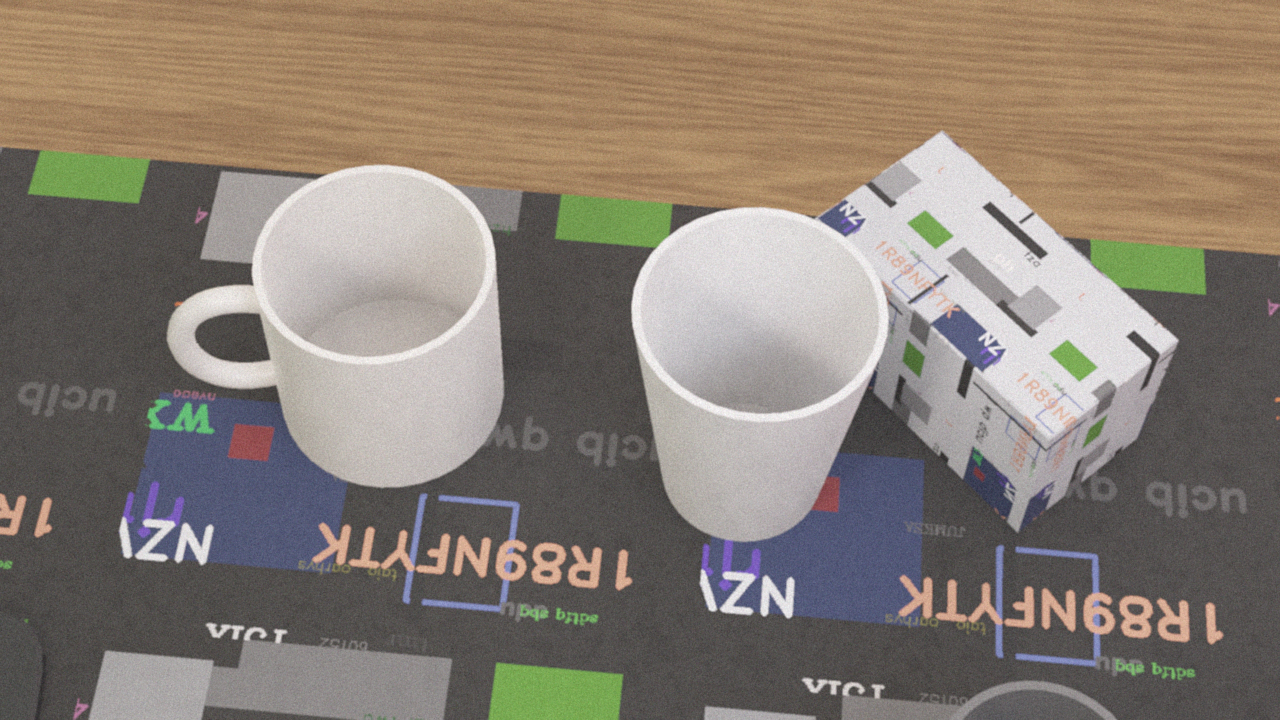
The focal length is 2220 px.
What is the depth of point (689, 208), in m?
0.936
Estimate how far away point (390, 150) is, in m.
2.057
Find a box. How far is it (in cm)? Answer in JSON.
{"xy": [999, 332], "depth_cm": 81.8}
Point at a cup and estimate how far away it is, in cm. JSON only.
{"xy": [754, 351], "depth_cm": 85.5}
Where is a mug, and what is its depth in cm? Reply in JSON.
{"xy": [369, 298], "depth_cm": 90.0}
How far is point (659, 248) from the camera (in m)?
0.786
